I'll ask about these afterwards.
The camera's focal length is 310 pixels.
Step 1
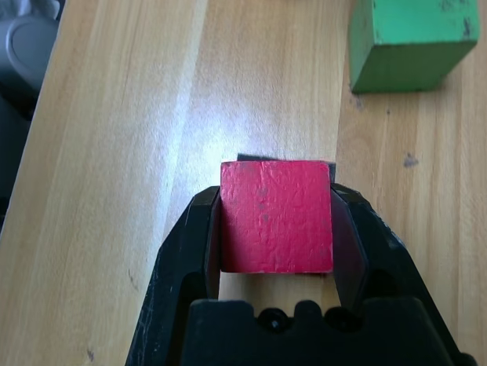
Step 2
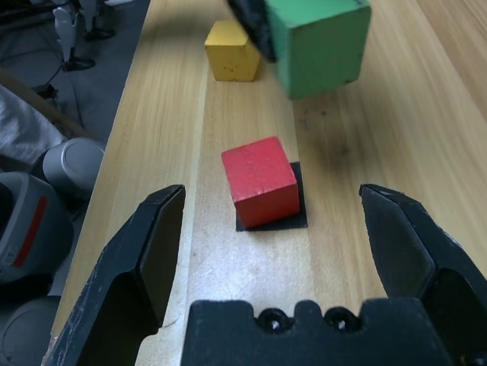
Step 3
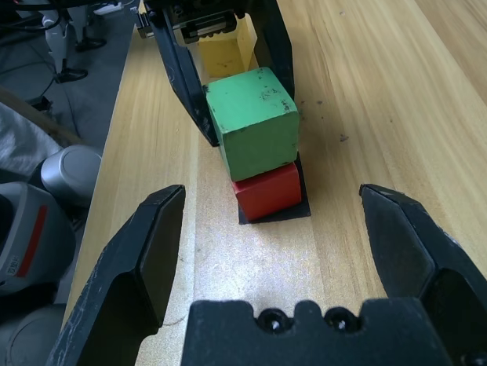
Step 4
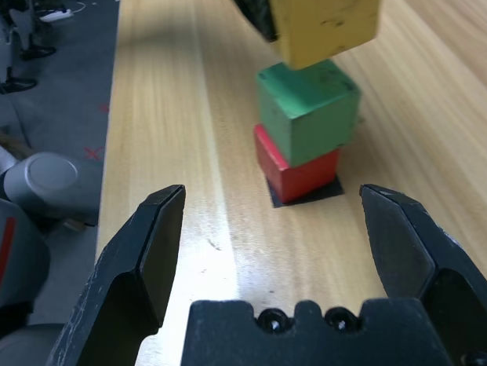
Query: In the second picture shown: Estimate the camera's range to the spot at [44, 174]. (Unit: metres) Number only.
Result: 0.432
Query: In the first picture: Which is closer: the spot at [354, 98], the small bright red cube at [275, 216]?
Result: small bright red cube at [275, 216]
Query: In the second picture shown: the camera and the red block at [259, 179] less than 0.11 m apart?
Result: no
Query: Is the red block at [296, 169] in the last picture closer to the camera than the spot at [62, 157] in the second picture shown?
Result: yes
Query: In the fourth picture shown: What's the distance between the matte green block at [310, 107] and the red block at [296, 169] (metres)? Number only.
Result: 0.044
